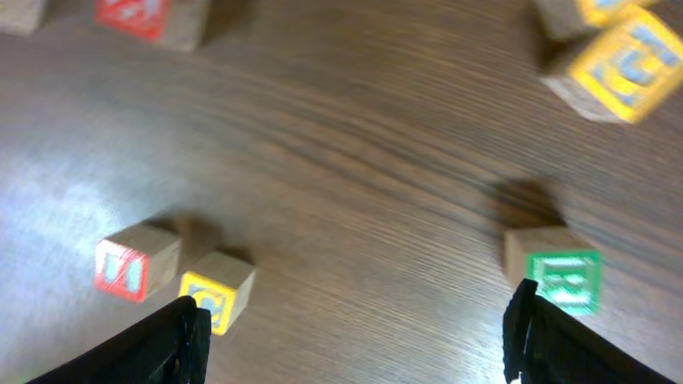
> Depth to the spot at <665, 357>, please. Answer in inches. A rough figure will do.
roughly 7 inches
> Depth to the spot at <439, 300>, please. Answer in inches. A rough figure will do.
roughly 8 inches
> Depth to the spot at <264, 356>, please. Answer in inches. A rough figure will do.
roughly 9 inches
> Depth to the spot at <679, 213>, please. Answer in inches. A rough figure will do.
roughly 6 inches
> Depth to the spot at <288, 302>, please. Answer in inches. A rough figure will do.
roughly 8 inches
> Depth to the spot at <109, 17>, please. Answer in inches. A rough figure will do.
roughly 6 inches
